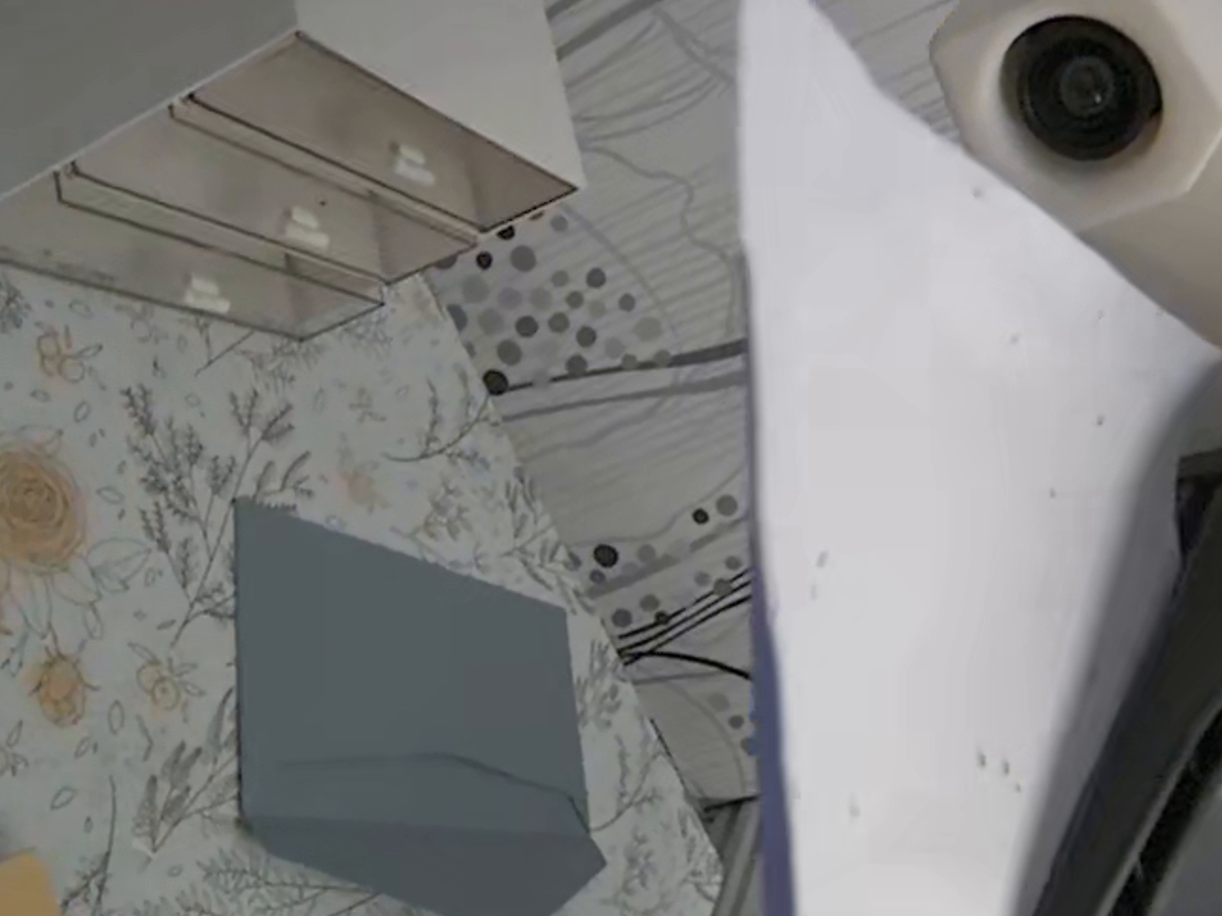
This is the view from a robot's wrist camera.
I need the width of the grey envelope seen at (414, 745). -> Approx. 0.144 m
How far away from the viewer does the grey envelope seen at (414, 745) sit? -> Approx. 0.530 m
